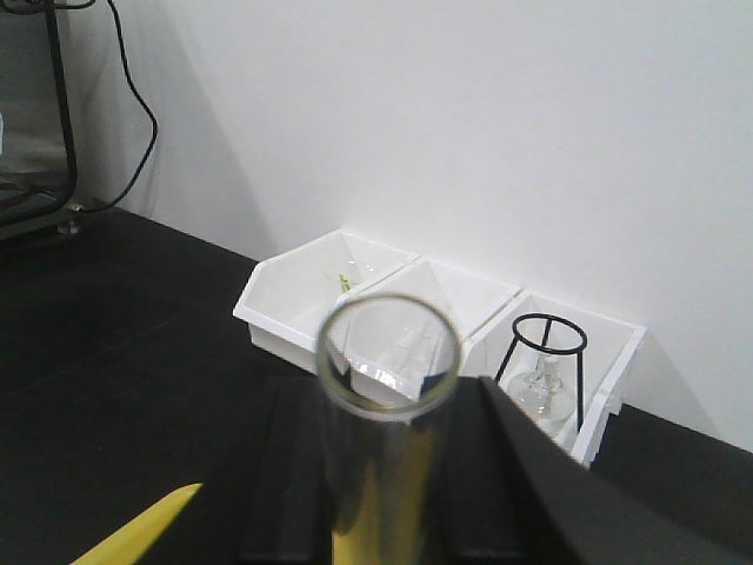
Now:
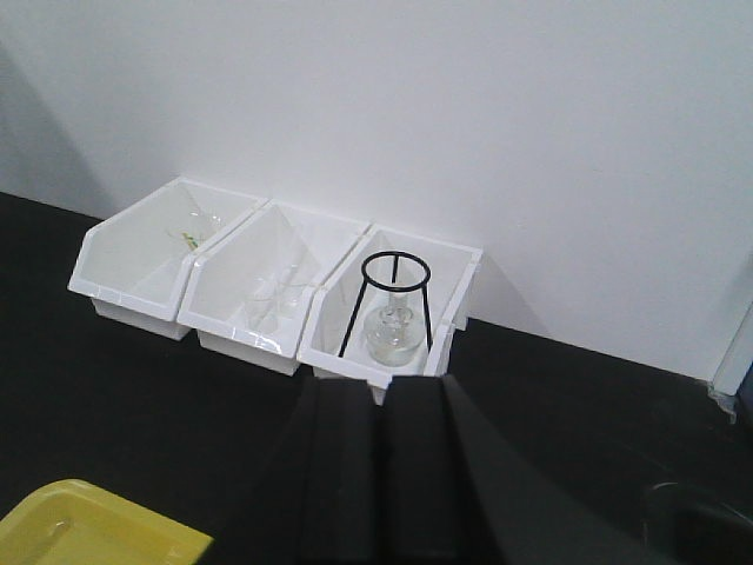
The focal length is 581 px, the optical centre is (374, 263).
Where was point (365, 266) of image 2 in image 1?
[516, 324]
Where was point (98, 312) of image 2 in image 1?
[253, 341]
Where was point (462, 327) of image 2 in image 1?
[616, 412]
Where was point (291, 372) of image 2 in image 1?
hidden
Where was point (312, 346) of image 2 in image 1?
hidden
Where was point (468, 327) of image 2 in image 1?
[622, 414]
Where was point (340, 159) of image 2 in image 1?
[498, 220]
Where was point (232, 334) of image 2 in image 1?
[377, 376]
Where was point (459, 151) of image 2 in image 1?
[629, 219]
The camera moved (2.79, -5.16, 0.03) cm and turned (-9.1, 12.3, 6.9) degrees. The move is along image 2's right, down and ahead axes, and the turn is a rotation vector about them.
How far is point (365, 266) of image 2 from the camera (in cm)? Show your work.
Match in image 1: (516, 324)
Lens distortion: small
With the camera's turn undone = (516, 324) rotated by (9.1, -12.3, -6.9) degrees = (389, 221)
Disparity in y = 221 - 266 = -45 px
Pixels from centre = 221 - 263 = -42 px
Depth = (focal length * move down - pixels from centre * move ahead) / disparity = (581 * (-5.16) - (-42) * 0.03) / (-45) = (-2997.96 - (-1.26)) / (-45) = -2996.7 / (-45) = 66.6 cm
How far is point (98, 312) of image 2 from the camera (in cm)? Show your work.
Match in image 1: (253, 341)
Lens distortion: small
With the camera's turn undone = (253, 341) rotated by (9.1, -12.3, -6.9) degrees = (122, 273)
Disparity in y = 273 - 312 = -39 px
Pixels from centre = 273 - 263 = 10 px
Depth = (focal length * move down - pixels from centre * move ahead) / disparity = (581 * (-5.16) - 10 * 0.03) / (-39) = (-2997.96 - 0.3) / (-39) = -2998.26 / (-39) = 76.9 cm
